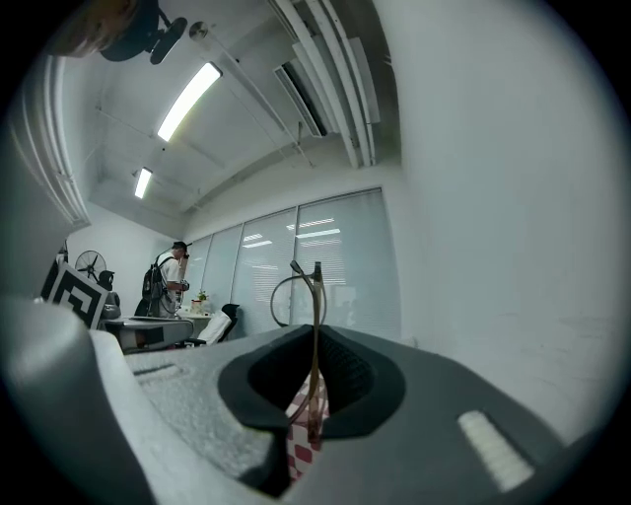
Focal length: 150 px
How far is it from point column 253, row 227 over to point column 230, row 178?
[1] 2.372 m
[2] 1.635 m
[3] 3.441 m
2
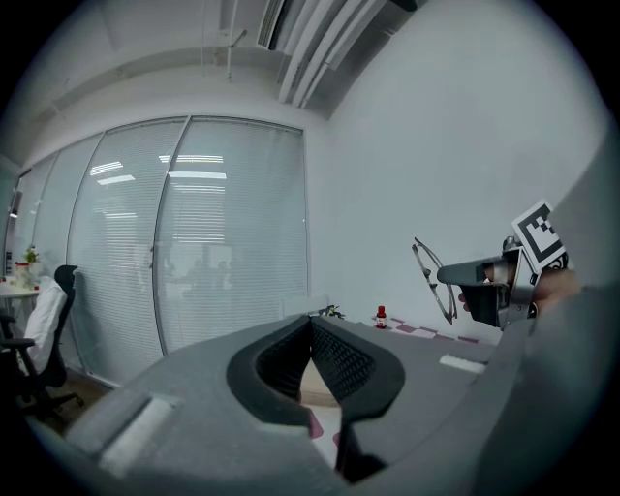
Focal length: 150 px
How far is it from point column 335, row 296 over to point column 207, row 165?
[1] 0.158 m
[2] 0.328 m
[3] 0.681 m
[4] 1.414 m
4
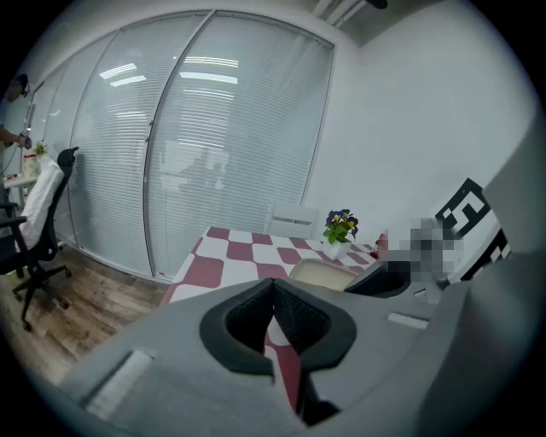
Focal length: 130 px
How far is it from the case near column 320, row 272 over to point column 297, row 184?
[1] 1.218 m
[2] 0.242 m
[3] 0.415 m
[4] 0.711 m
4
